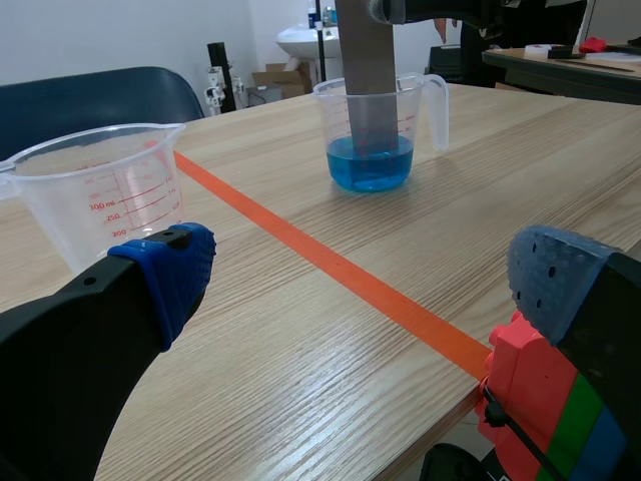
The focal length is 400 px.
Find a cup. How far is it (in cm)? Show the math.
Pixel: (105, 185)
Edge pixels: (36, 219), (174, 148)
Size in the image = sqrt((174 - 36)^2 + (219 - 148)^2) = 155 px
True size ≈ 8.4 cm
Distance = focal length * true size / size in the image = 400 * 8.4 / 155 = 21.7 cm
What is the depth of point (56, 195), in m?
0.198
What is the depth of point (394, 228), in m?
0.295
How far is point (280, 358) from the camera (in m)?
0.195
